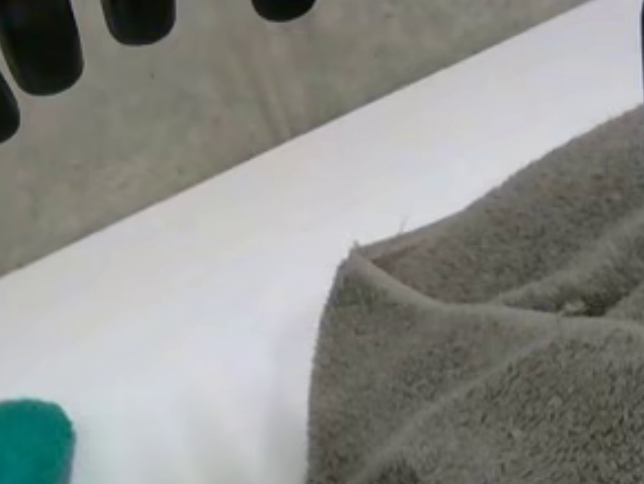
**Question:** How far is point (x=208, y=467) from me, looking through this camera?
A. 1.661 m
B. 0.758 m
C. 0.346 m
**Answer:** C. 0.346 m

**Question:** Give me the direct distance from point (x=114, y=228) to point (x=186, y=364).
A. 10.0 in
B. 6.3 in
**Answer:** A. 10.0 in

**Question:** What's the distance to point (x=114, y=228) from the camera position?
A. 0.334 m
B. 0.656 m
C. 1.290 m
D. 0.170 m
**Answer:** B. 0.656 m

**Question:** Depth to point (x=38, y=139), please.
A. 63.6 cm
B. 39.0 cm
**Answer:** A. 63.6 cm

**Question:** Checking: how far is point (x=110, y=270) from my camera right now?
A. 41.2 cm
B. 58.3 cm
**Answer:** B. 58.3 cm

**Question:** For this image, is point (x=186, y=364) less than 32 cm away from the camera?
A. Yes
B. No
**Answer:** B. No

